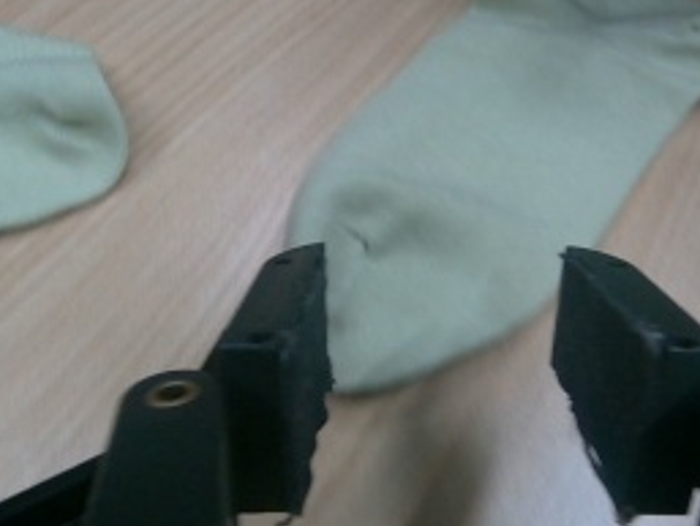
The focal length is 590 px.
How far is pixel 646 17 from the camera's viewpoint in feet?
0.647

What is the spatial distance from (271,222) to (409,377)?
0.055m

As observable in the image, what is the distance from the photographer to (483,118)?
0.175 m

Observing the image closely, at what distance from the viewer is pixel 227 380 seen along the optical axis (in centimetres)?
7.3

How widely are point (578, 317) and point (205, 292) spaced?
8.8cm

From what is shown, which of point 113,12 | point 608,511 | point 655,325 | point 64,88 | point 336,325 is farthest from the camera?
point 113,12

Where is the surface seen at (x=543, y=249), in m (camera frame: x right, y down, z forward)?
(0.050, -0.003, 0.149)

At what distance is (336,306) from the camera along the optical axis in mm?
140

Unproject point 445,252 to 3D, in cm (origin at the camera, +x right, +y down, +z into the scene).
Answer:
(2.4, -0.3, 14.9)

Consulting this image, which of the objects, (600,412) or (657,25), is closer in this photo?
(600,412)

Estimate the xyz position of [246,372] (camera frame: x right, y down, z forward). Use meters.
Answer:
(-0.012, 0.013, 0.073)

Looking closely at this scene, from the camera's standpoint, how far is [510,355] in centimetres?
13.5

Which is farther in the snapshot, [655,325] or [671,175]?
[671,175]

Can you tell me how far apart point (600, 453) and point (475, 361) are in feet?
0.172

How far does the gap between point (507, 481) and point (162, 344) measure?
8.1 cm

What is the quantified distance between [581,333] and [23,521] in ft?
0.251

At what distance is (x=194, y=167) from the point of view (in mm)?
165

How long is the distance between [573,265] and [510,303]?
50 millimetres

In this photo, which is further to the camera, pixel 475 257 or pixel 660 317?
pixel 475 257

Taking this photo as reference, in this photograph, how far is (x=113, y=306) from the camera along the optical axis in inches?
5.58

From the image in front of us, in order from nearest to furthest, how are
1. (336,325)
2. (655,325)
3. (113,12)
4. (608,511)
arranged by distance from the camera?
(655,325)
(608,511)
(336,325)
(113,12)

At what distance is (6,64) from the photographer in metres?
0.166

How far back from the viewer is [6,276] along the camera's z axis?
14.6 centimetres
